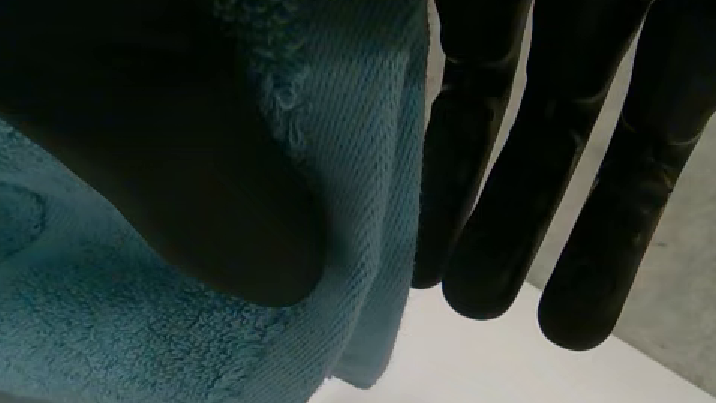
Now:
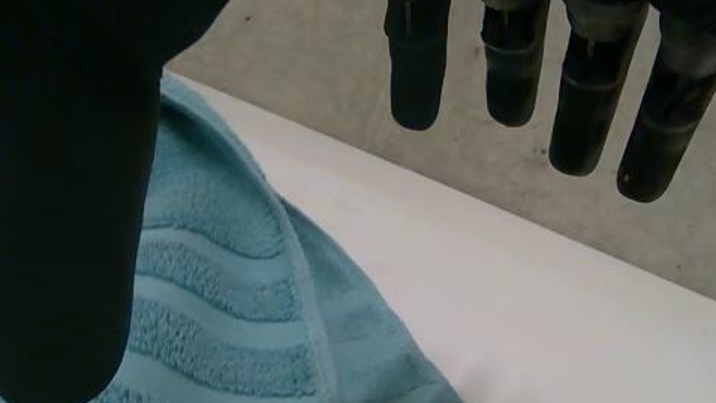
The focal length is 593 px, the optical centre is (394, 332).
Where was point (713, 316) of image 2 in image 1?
[612, 352]
